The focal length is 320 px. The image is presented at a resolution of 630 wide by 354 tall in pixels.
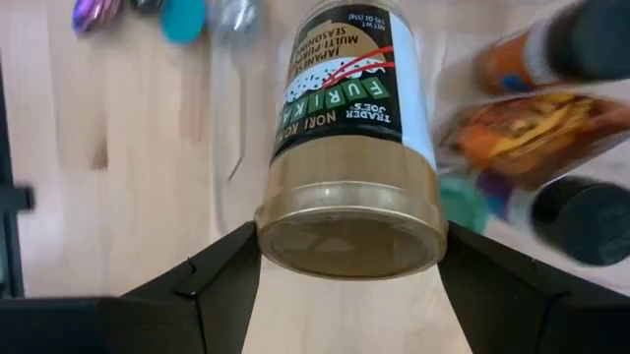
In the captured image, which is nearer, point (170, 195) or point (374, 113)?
point (374, 113)

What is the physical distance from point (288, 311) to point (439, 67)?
24.6 cm

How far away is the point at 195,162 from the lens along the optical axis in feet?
0.891

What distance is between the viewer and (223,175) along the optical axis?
0.272 m

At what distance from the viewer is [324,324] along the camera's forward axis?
0.288 meters

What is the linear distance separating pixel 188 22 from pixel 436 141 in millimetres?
220

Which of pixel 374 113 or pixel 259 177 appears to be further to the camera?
pixel 259 177

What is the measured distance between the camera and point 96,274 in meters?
0.291

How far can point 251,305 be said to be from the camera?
9.0 centimetres

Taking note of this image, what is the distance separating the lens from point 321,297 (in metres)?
0.284

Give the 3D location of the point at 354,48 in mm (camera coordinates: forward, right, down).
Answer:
(99, 12, -41)

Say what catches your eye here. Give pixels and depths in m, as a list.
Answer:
- furikake jar [344, 98]: 0.087 m

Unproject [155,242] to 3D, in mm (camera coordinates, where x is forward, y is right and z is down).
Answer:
(284, -146, 58)

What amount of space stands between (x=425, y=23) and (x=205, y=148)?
0.675 feet

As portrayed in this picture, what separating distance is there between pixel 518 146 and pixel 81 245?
0.356 meters

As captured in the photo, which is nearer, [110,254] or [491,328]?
[491,328]

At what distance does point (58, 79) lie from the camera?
0.267m

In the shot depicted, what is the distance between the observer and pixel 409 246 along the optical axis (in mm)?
84
